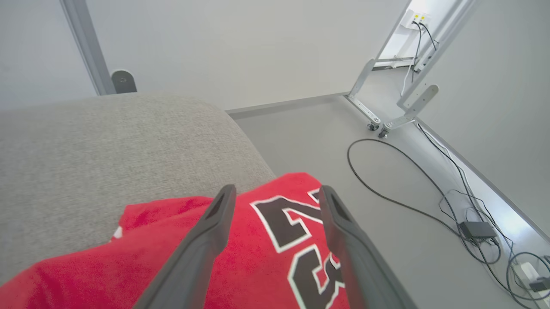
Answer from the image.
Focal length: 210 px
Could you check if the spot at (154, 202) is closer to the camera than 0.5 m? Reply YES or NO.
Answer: YES
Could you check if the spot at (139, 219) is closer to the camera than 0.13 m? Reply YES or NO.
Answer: NO
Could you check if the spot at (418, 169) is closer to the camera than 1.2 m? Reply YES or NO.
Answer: YES
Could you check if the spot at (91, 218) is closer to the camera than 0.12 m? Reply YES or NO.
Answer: NO
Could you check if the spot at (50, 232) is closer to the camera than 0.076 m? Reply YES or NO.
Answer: NO
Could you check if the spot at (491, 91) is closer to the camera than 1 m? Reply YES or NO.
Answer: YES
